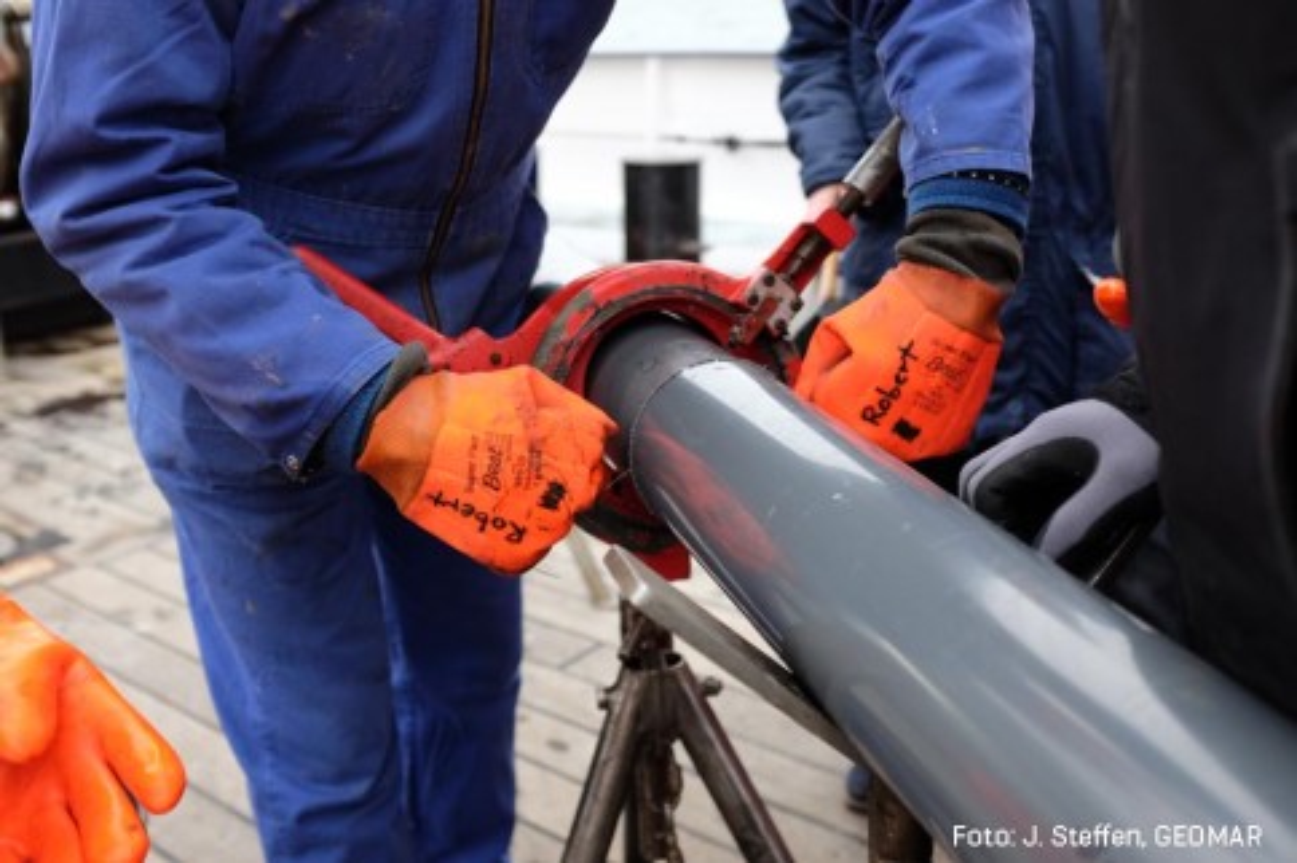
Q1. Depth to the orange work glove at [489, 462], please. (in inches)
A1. The orange work glove at [489, 462] sits about 43.9 inches away.

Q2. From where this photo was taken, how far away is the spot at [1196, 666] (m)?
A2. Roughly 0.831 metres from the viewpoint.

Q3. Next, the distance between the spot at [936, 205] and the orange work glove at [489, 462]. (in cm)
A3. Just about 35.9 centimetres.

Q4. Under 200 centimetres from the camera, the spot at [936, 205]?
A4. yes

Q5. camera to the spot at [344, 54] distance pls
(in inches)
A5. 47.6 inches.

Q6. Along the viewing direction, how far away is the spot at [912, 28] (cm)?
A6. Estimated at 131.8 centimetres.

